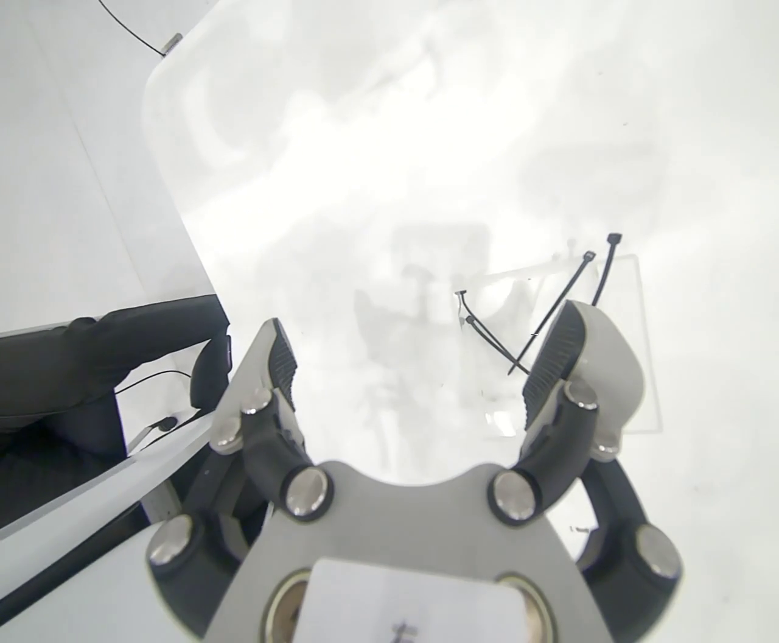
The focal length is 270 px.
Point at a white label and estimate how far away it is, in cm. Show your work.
Location: (353, 601)
Opposite edges: (303, 600), (523, 600)
Apparent size = 523 - 303 = 220 px
Real size: about 3.4 cm
Depth = focal length * real size / apparent size = 270 * 3.4 / 220 = 4.2 cm
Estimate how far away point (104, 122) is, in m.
1.135
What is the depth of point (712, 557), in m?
0.171
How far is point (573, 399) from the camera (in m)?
0.073
